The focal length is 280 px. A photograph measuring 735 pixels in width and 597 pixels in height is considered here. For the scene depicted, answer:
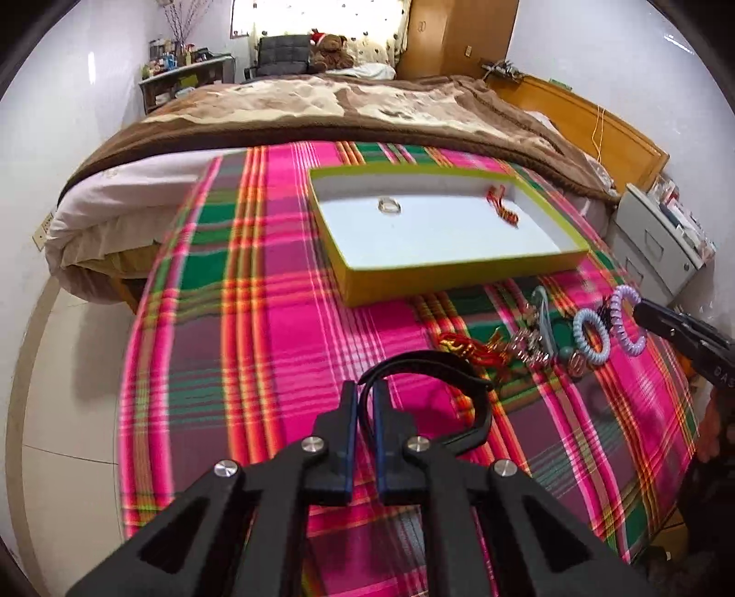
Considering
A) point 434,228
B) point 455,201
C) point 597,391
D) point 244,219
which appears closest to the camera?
point 597,391

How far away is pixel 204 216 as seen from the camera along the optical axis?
227 millimetres

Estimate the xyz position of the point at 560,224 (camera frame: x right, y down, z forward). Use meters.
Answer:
(0.237, -0.110, 0.266)

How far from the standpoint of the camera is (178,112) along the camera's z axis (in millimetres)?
539

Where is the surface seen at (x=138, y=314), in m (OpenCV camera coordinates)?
(-0.163, -0.001, 0.157)

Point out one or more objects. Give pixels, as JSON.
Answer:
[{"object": "white cabinet", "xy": [657, 239]}, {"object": "tie", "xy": [630, 322]}, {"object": "black band bracelet", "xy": [460, 368]}]

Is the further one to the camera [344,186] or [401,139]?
[401,139]

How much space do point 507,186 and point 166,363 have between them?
0.42 meters

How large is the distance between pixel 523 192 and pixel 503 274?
0.626 feet

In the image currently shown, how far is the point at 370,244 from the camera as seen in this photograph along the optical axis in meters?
0.23

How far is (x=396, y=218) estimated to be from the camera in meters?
0.25

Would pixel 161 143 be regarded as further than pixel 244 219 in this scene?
Yes

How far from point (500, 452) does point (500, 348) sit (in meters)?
0.07

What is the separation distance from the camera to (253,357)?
6.10 inches

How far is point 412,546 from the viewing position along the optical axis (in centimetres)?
10.3

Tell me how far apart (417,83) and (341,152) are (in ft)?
5.64

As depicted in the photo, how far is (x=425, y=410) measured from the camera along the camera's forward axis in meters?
0.15

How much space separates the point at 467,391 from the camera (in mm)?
132
